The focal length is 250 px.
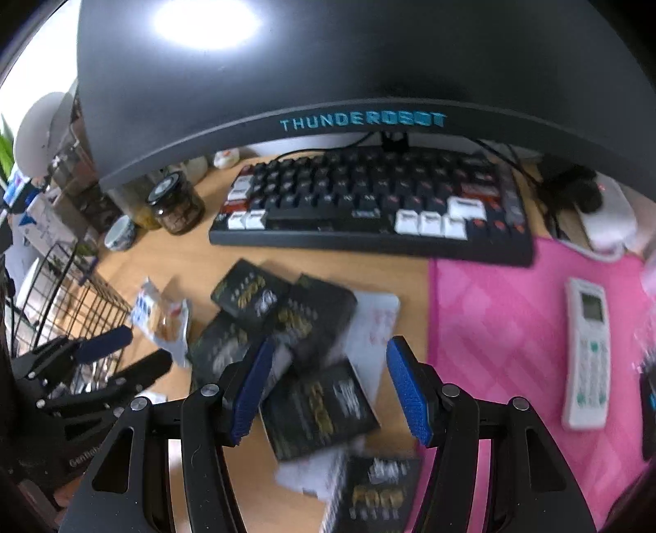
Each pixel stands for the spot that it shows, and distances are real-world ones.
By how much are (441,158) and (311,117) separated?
0.533 ft

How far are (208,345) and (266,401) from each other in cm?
5.2

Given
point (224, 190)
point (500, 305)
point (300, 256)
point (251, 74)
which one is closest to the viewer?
point (251, 74)

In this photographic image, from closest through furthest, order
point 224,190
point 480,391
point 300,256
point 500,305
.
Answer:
point 480,391 < point 500,305 < point 300,256 < point 224,190

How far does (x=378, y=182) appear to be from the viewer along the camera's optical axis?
0.212m

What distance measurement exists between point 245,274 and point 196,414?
5.87 inches

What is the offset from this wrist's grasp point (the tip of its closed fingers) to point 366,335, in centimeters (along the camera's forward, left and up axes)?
(3.6, -2.5, -0.4)

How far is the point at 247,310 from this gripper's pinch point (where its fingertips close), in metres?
0.082

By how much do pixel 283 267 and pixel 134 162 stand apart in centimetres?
16.6

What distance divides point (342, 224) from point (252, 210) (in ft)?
0.312

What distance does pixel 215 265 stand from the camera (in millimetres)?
247

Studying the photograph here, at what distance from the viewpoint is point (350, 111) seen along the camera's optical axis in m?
0.092

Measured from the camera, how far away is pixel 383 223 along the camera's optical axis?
0.193 metres

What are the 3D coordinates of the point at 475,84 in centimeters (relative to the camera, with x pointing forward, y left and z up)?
(6.5, -5.8, 7.5)

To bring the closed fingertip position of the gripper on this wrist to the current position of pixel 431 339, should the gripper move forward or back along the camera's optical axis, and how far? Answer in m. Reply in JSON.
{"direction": "forward", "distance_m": 0.029}

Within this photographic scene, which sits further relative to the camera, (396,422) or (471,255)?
(471,255)

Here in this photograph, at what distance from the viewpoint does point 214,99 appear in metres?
0.102

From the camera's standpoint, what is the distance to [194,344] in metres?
0.152

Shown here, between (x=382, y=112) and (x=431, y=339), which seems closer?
(x=382, y=112)

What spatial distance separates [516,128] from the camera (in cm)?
7.0

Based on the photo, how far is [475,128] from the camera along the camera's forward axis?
3.09 inches

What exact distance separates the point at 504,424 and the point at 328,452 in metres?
0.107

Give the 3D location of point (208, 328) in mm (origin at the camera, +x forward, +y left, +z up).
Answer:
(156, 80, -36)

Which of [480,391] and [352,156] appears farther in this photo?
[352,156]

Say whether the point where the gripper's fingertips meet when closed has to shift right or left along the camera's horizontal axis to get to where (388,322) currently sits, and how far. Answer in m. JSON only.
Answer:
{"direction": "right", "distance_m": 0.041}

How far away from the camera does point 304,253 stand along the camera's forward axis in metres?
0.226

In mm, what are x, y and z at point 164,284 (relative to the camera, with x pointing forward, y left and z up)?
(253, 190, -10)
